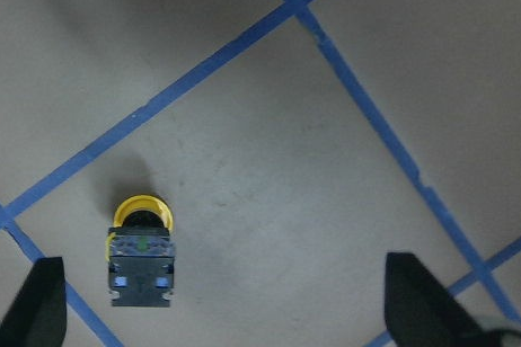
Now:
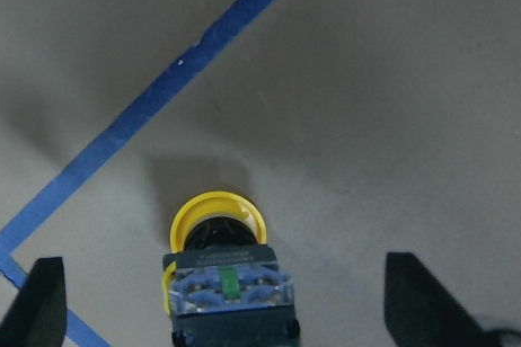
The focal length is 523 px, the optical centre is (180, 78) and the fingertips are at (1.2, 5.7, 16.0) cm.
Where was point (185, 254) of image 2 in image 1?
[121, 228]
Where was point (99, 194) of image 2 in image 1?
[74, 188]
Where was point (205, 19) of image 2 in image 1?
[152, 93]
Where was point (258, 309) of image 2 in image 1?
[154, 257]
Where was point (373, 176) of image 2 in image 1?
[241, 197]
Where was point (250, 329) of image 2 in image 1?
[148, 267]
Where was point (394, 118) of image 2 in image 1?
[256, 164]
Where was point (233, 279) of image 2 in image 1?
[145, 243]
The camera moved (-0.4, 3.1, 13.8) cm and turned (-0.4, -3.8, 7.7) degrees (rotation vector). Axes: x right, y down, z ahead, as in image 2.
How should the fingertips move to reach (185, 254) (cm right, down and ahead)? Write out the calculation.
In image 1: (121, 228)
Lens distortion: small
Corrected for the turn = (121, 228) rotated by (0.4, 3.8, -7.7) degrees = (176, 228)
Shift in y = 228 - 254 = -26 px
Pixels from centre = 228 - 78 = 150 px
Depth = (focal length * move down - pixels from centre * move ahead) / shift = (523 * 3.1 - 150 * 13.8) / (-26) = (1621.3 - 2070) / (-26) = -448.7 / (-26) = 17.3 cm
Right of the camera = (x - centre x) * depth / focal length = (185 - 180) * 17.3 / 523 = 0.2 cm
Down from the camera = (y - centre y) * depth / focal length = (254 - 78) * 17.3 / 523 = 5.8 cm
Offset = (right, down, depth) - fingertips = (0.2, 5.8, 17.3) - (1.2, 5.7, 16.0) = (-1.0, 0.1, 1.3) cm
Would the fingertips close on that exact spot? maybe
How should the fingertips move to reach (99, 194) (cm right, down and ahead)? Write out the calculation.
In image 1: (74, 188)
Lens distortion: small
Corrected for the turn = (74, 188) rotated by (0.4, 3.8, -7.7) degrees = (125, 194)
Shift in x = 125 - 99 = 26 px
Pixels from centre = 125 - 180 = -55 px
Depth = (focal length * move right - pixels from centre * move ahead) / shift = (523 * (-0.4) - (-55) * 13.8) / 26 = (-209.2 - (-759)) / 26 = 549.8 / 26 = 21.1 cm
Right of the camera = (x - centre x) * depth / focal length = (99 - 180) * 21.1 / 523 = -3.3 cm
Down from the camera = (y - centre y) * depth / focal length = (194 - 78) * 21.1 / 523 = 4.7 cm
Offset = (right, down, depth) - fingertips = (-3.3, 4.7, 21.1) - (1.2, 5.7, 16.0) = (-4.5, -1.0, 5.1) cm
Would the fingertips close on that exact spot? no
